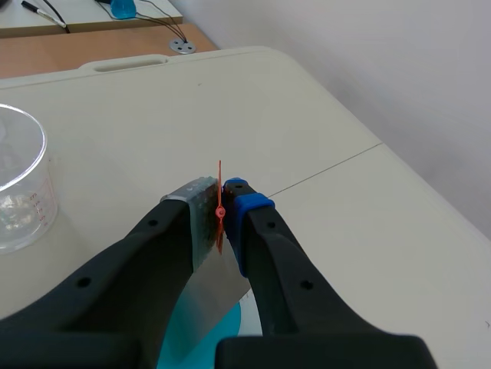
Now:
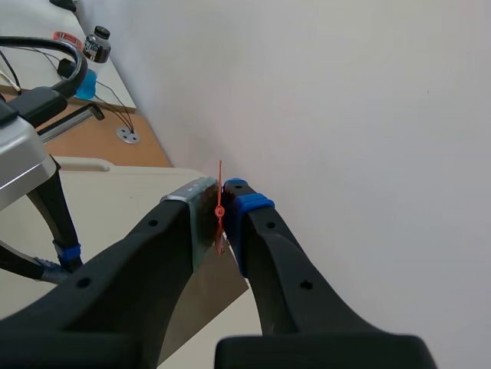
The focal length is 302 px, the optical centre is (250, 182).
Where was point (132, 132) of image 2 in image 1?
[185, 42]
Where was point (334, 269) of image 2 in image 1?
[469, 122]
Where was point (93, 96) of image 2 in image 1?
[136, 14]
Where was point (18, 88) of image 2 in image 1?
[64, 24]
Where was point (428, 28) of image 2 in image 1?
out of view
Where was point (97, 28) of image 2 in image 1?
out of view
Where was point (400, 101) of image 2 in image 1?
out of view
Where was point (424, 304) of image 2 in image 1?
out of view
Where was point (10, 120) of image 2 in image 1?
out of view
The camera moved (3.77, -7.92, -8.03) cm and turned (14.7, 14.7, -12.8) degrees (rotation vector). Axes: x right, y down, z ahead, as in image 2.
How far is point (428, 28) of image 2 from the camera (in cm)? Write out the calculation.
Same point in image 1: out of view, so can't triangulate
Estimated depth ~ 47.8 cm
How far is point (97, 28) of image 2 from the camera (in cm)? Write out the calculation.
Same point in image 1: out of view, so can't triangulate
Estimated depth ~ 82.0 cm
